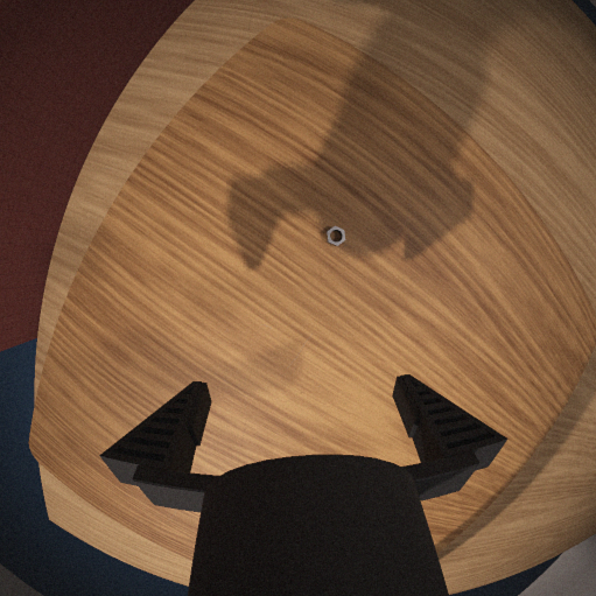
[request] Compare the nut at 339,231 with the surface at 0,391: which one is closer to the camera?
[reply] The nut at 339,231.
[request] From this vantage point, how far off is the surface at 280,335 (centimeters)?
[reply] 16 cm.
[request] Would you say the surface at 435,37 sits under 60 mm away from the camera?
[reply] No.
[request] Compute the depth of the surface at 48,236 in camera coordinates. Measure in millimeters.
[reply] 440 mm.
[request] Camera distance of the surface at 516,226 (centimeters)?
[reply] 17 cm.
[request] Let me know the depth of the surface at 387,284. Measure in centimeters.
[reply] 16 cm.
